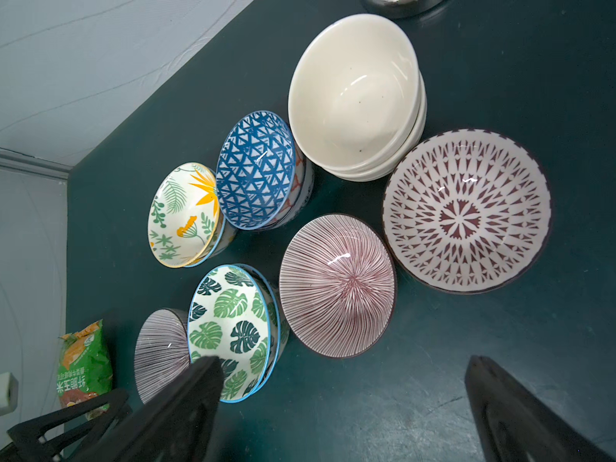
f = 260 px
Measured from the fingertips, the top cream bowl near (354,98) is 230 millimetres away.
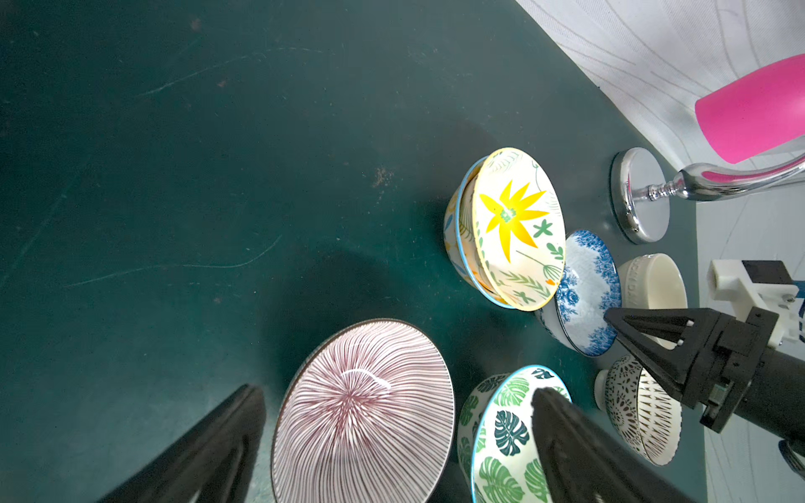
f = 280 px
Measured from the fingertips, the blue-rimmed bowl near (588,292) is 285 millimetres away.
